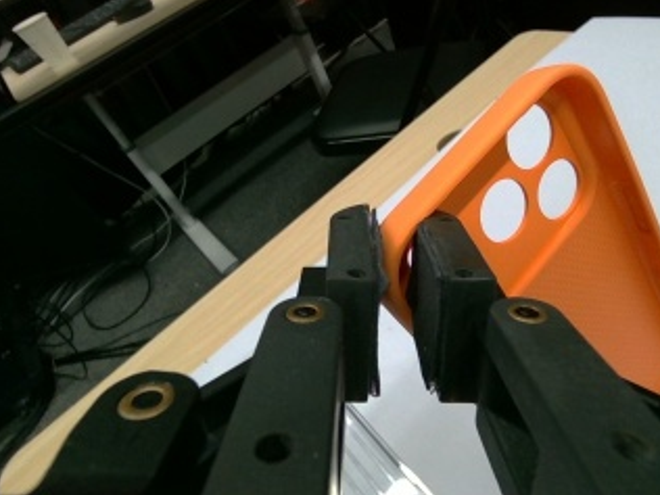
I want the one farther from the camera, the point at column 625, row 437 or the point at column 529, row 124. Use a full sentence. Between the point at column 625, row 437 and the point at column 529, row 124, the object deeper in the scene is the point at column 529, row 124.
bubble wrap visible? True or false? False
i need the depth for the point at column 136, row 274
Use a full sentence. In camera coordinates, the point at column 136, row 274 has a depth of 166.9 cm.
